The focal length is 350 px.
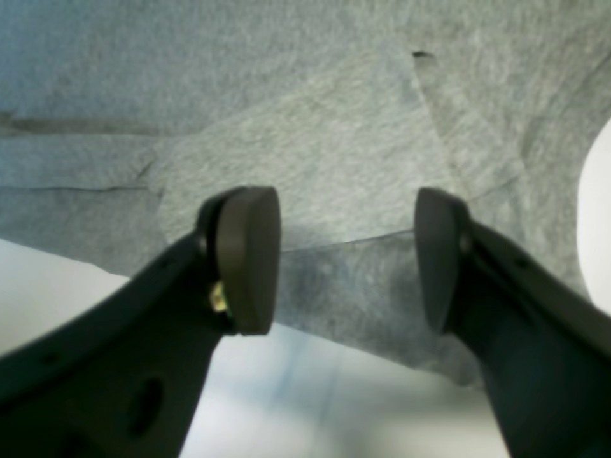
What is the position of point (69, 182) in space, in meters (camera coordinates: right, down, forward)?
(-0.182, -0.036, 0.292)

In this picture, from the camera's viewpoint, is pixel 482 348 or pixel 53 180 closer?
pixel 482 348

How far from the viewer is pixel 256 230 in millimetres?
93

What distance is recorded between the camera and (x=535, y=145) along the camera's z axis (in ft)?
0.555

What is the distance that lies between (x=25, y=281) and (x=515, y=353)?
1.198 feet

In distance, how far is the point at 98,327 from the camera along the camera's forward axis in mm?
64

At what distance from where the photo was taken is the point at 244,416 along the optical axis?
22.8 cm

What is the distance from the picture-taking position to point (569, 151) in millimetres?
164

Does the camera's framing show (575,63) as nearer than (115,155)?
Yes

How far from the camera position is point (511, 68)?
0.174 m

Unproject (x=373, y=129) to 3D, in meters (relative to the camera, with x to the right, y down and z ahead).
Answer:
(0.040, -0.057, 0.198)

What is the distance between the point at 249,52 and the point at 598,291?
0.251 m

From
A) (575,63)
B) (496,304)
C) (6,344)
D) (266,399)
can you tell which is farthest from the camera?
(6,344)

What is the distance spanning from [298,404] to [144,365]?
170 mm

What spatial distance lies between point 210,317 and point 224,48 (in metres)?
0.218

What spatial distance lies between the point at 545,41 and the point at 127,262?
298 millimetres

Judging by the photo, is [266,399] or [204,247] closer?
[204,247]

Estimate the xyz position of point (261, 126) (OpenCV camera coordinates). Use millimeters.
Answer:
(-26, -63, 219)

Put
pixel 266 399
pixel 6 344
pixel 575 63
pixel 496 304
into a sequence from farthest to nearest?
pixel 6 344
pixel 266 399
pixel 575 63
pixel 496 304

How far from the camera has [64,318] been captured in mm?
291

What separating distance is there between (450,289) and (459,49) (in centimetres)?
16.1

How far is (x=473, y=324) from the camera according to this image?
0.267ft

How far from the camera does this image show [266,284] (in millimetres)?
101
